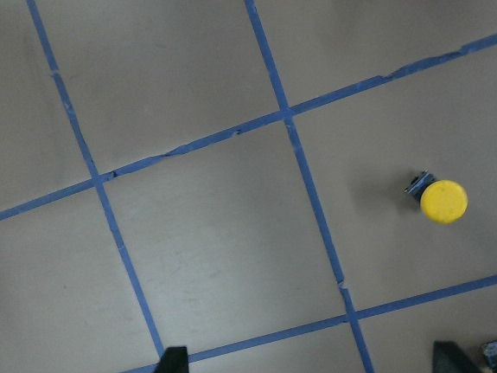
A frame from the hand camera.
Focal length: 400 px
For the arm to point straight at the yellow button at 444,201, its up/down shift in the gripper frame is 4.2 centimeters up.
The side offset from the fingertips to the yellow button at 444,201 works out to 13.2 centimeters right.
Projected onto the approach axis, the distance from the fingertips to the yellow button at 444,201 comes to 19.4 centimeters.
